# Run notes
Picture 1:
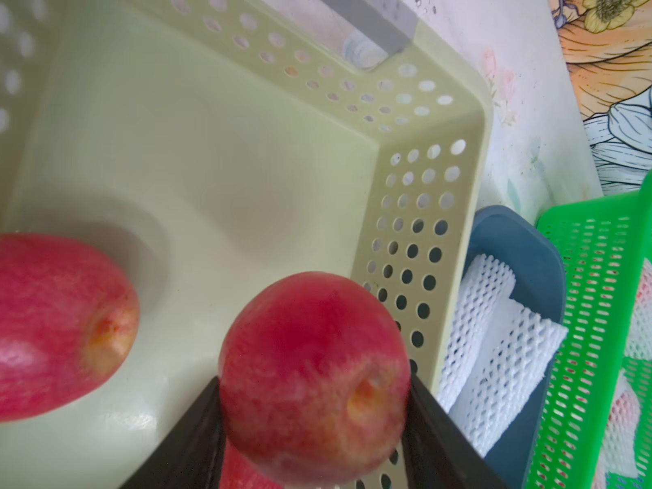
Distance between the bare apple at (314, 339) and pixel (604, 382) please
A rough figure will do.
28 cm
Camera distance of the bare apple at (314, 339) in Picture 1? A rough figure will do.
7 cm
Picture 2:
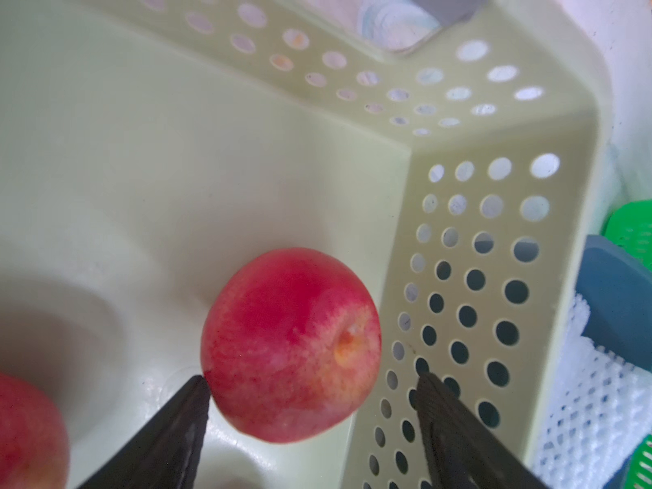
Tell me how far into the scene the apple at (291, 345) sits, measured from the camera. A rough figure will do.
8 cm
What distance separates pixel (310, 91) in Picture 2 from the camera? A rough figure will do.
12 cm
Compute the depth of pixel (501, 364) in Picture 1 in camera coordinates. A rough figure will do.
22 cm
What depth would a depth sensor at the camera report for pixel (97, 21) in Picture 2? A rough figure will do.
9 cm
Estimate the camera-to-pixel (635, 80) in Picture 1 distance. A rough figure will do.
36 cm
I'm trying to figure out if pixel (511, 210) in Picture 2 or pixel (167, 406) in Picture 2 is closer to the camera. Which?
pixel (167, 406) in Picture 2
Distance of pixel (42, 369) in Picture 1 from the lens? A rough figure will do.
8 cm
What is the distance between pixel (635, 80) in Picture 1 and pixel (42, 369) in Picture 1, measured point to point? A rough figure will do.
61 cm
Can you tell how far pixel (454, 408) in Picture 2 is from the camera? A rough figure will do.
8 cm
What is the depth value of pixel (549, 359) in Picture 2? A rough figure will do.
9 cm
